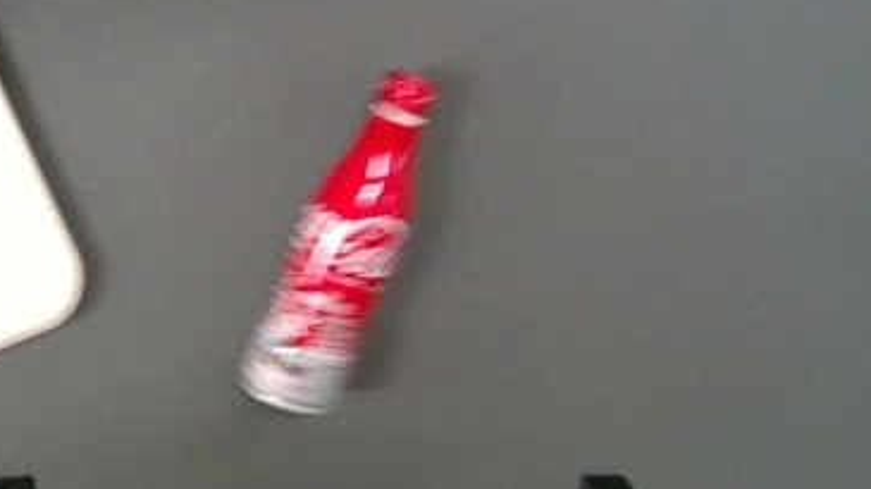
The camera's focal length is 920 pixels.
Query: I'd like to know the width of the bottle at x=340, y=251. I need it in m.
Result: 0.055 meters
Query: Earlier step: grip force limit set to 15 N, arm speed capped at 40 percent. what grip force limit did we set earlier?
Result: The grip force limit was set to 15 N.
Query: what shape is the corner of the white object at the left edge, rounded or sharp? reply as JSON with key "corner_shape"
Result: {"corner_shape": "rounded"}
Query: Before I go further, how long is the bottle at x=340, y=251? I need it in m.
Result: 0.189 meters
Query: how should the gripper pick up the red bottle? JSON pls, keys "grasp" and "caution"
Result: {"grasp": "close the jaws across the middle of the body", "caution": "grip gently and watch for it rolling"}
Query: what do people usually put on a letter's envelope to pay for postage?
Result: a stamp
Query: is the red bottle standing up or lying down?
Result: The red bottle is lying on its side.
